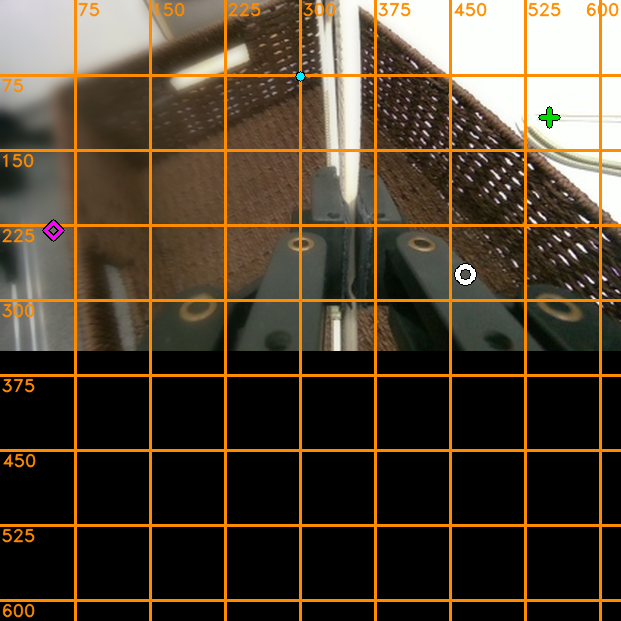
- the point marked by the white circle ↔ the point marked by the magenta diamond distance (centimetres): 129
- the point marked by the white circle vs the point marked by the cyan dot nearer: point marked by the white circle
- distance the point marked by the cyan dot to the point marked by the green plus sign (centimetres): 28
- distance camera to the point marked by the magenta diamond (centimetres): 101
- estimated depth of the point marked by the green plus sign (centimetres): 34
